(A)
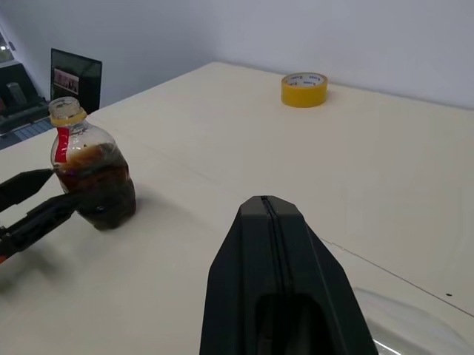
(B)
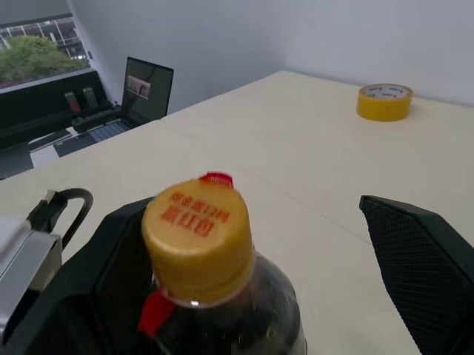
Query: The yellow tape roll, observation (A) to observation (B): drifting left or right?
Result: right
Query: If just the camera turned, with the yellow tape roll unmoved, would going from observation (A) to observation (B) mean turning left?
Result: yes
